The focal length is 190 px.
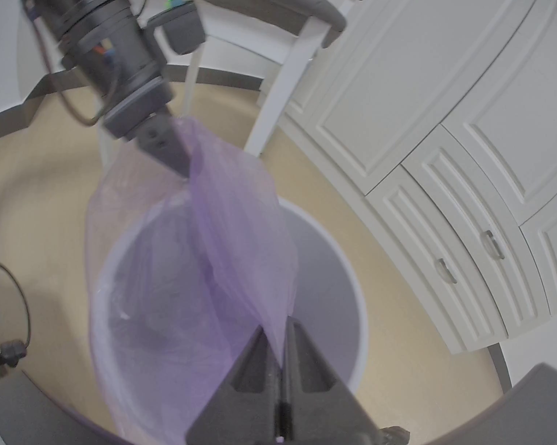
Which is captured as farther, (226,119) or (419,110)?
(226,119)

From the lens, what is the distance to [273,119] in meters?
0.24

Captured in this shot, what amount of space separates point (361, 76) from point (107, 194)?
33.13 inches

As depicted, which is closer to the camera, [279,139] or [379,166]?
[379,166]

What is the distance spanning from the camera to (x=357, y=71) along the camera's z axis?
0.53m

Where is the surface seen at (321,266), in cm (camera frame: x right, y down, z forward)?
(5.0, 5.1, 21.5)

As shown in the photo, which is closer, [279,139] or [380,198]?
[380,198]

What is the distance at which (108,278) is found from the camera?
3.61 inches

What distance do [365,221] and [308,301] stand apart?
587 millimetres

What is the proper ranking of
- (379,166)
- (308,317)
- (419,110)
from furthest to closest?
(379,166) → (419,110) → (308,317)

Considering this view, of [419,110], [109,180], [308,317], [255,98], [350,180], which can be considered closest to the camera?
[308,317]

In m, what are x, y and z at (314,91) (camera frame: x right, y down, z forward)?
(0.151, -0.544, 0.682)

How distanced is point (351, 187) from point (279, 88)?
0.59 meters

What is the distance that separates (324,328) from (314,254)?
0.281ft

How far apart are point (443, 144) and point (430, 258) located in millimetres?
381

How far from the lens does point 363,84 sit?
541 mm

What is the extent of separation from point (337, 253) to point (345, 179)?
60.2 cm

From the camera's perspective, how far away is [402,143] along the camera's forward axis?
0.52 meters

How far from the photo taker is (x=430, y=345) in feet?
1.64

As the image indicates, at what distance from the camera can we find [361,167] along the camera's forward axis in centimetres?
65.6

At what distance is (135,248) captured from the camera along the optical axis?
0.390 feet

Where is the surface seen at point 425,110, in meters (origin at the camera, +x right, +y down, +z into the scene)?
(0.448, -0.341, 0.433)

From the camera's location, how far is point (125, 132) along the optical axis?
92 mm
